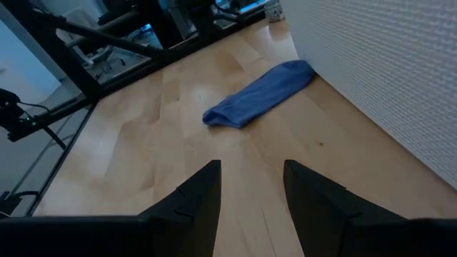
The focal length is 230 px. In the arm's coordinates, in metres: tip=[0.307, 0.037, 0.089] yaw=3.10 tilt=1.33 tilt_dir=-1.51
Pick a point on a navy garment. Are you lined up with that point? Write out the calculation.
Navy garment: pixel (288, 78)
Spot straight below the gripper: below the image
Offset right in the image ≈ 0.045 m
Offset up in the image ≈ 0.243 m
Image right, in the arm's axes = (cos(yaw), sin(yaw)) = (cos(3.10), sin(3.10)) = (-0.999, 0.042)
Image up, in the arm's axes = (-sin(yaw), cos(yaw)) = (-0.042, -0.999)
Move = offset right * image right + offset up * image up = 0.045 * (-0.999, 0.042) + 0.243 * (-0.042, -0.999) = (-0.055, -0.241) m
Goal = tip + move = (0.307, 0.037) + (-0.055, -0.241) = (0.252, -0.204) m
Length of the move = sqrt((-0.055)^2 + (-0.241)^2) = 0.247 m
Lined up (within 0.02 m)? 0.247 >= 0.02, so no
